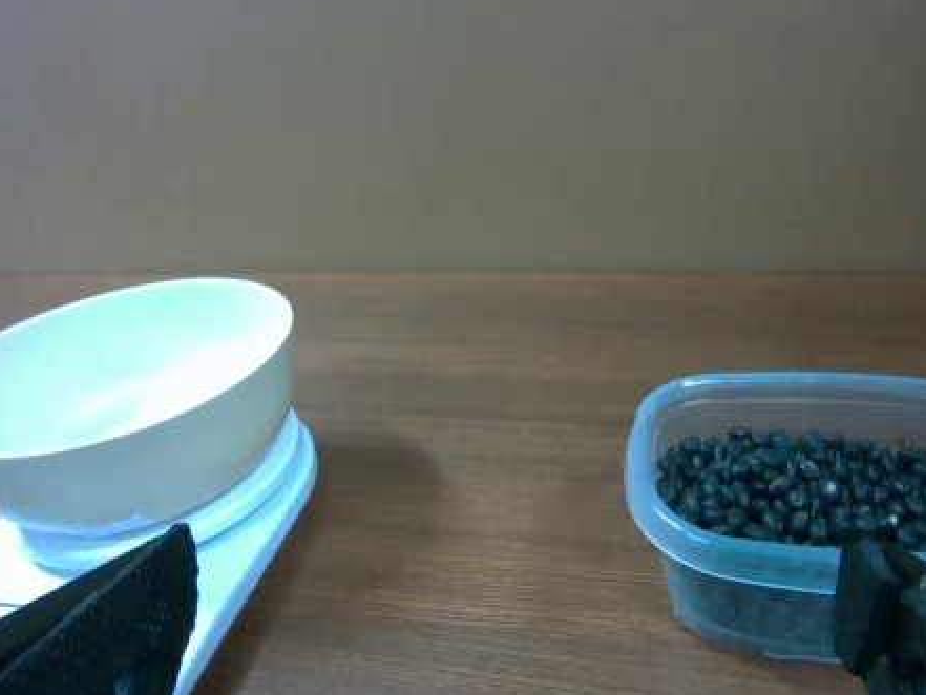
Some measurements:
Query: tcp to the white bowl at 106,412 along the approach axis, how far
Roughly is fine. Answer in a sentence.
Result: The forward offset of the white bowl at 106,412 from the gripper's fingertips along the gripper's axis is 26 cm.
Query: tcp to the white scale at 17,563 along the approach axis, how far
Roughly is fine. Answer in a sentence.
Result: The forward offset of the white scale at 17,563 from the gripper's fingertips along the gripper's axis is 17 cm.
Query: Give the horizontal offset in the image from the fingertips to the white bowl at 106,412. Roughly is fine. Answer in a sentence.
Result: The side offset from the fingertips to the white bowl at 106,412 works out to 24 cm to the left.
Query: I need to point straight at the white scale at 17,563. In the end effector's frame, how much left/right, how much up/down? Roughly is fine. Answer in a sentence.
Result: The sideways and vertical offset from the gripper's axis to the white scale at 17,563 is 24 cm to the left and 16 cm down.
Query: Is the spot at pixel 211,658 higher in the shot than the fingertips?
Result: No.
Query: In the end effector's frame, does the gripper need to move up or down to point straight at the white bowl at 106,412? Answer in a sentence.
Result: In the end effector's frame, the vertical direction toward the white bowl at 106,412 is down.
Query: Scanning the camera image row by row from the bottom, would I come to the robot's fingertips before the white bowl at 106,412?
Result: Yes.
